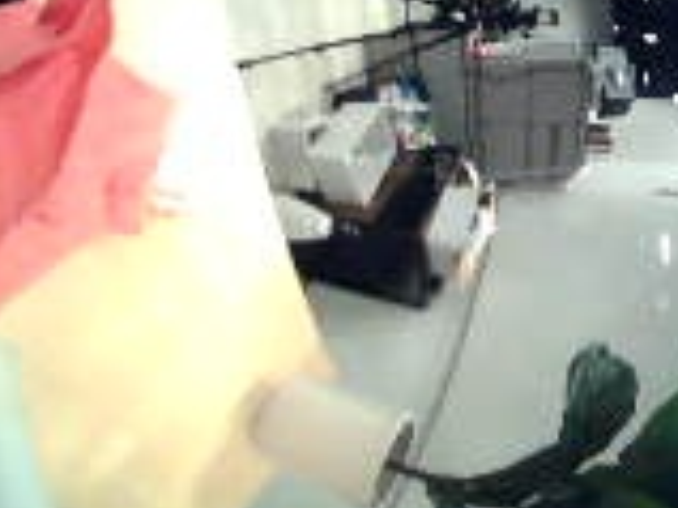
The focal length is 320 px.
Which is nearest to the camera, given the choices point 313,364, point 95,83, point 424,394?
point 95,83

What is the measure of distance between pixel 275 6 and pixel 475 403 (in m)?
1.810

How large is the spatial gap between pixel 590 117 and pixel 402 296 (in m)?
1.638

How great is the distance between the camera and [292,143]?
4.351 ft

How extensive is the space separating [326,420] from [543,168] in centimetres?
193.6

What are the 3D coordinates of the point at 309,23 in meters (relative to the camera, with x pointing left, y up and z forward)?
(0.179, 1.167, 1.361)

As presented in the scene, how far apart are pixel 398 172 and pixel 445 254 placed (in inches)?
21.54

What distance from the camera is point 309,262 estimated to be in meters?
1.612

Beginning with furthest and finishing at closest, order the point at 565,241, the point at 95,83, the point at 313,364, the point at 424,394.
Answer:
the point at 565,241, the point at 424,394, the point at 313,364, the point at 95,83

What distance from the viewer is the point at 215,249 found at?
0.392 metres

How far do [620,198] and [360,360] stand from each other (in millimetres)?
1748

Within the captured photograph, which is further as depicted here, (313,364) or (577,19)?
(577,19)

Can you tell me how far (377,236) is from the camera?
126.2 centimetres

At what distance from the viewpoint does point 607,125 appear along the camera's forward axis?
149.1cm

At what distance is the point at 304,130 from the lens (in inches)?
50.14

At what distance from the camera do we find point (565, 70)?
1.297 metres

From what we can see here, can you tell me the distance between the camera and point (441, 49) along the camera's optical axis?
61.27 inches

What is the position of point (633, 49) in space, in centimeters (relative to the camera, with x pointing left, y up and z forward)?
(-688.1, 404.4, 444.9)

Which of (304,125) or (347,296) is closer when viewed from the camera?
(304,125)

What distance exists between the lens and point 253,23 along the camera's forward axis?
43.40 inches

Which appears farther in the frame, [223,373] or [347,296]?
[347,296]

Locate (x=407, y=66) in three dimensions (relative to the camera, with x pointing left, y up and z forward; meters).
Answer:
(-0.428, 1.146, 1.722)

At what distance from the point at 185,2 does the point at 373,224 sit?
1.103 metres
